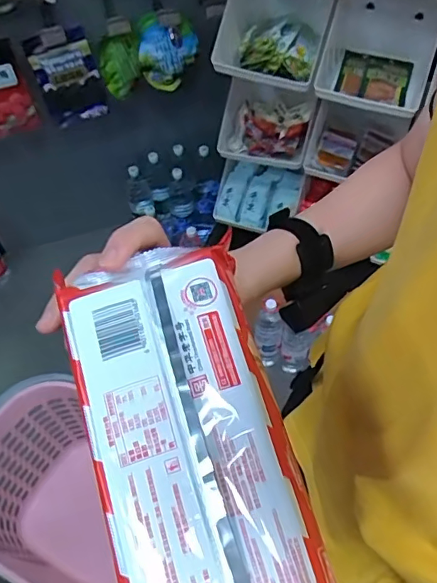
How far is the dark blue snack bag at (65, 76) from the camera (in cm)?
136.4
